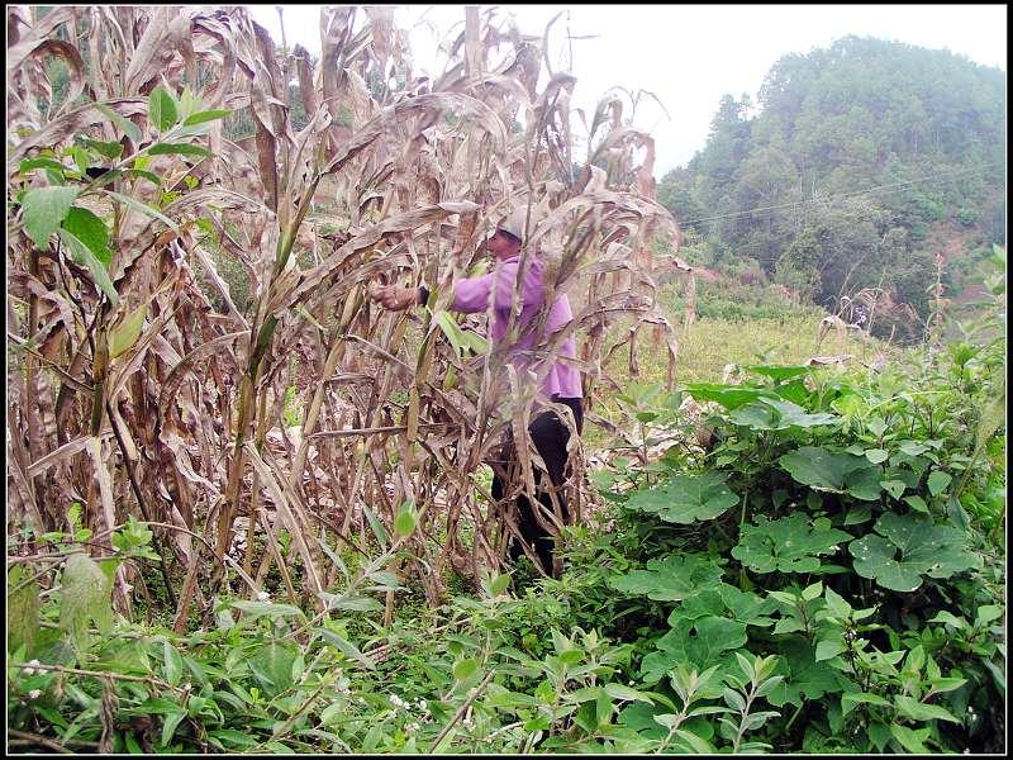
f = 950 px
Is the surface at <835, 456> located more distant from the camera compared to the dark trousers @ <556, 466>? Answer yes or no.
No
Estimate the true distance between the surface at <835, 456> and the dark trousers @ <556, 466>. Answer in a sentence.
The distance is about 4.6 ft.
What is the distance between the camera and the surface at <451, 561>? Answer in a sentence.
The camera is 12.7 ft from the surface at <451, 561>.
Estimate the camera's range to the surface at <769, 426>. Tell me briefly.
Somewhere near 11.2 ft.
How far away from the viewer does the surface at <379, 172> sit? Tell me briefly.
About 12.0 ft from the camera.
